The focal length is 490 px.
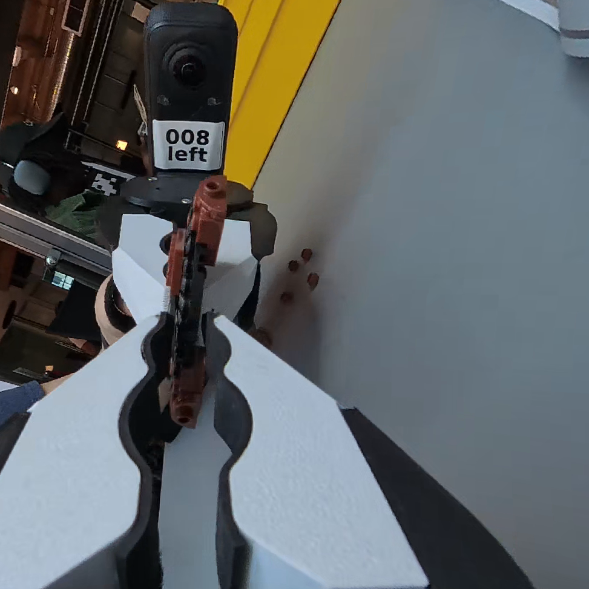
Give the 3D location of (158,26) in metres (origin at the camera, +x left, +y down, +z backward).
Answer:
(0.066, -0.122, -0.234)

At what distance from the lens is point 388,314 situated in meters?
0.218

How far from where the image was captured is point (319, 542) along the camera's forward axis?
68 millimetres

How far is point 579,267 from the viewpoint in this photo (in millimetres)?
148

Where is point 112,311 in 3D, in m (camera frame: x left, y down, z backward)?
(0.117, 0.011, -0.293)

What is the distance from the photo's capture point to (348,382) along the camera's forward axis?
0.224 meters

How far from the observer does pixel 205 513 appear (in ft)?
1.034

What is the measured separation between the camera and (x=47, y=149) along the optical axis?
1.406 m

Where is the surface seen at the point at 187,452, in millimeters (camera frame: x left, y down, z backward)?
(97, 142, -409)

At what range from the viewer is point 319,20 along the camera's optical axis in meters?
0.512

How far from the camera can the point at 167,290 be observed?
0.161 metres

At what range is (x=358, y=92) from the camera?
1.199 ft

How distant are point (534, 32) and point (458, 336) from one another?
0.117 meters
